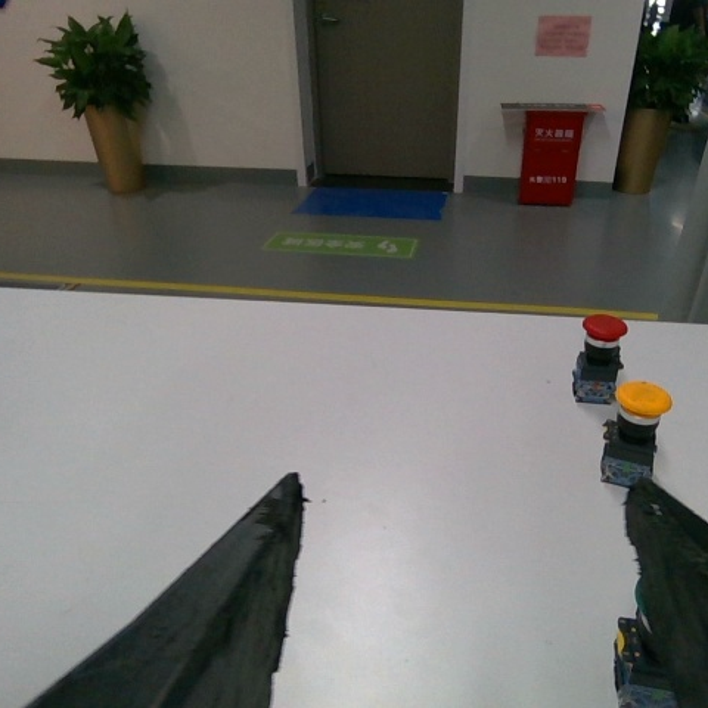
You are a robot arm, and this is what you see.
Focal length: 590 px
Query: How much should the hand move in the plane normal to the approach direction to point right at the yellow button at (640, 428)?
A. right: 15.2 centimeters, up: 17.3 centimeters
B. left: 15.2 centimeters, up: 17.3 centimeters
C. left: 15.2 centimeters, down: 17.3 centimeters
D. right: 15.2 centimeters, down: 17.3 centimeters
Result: D.
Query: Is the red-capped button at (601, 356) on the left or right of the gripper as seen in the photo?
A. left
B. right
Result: B.
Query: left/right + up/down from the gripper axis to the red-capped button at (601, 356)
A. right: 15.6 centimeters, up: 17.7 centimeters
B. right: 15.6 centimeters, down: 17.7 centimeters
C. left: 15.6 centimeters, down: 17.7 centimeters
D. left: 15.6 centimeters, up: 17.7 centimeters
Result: B.
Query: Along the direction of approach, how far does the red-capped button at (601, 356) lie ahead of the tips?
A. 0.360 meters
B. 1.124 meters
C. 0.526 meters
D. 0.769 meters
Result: A.
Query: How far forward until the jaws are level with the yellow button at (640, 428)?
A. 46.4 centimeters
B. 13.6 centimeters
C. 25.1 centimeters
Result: C.
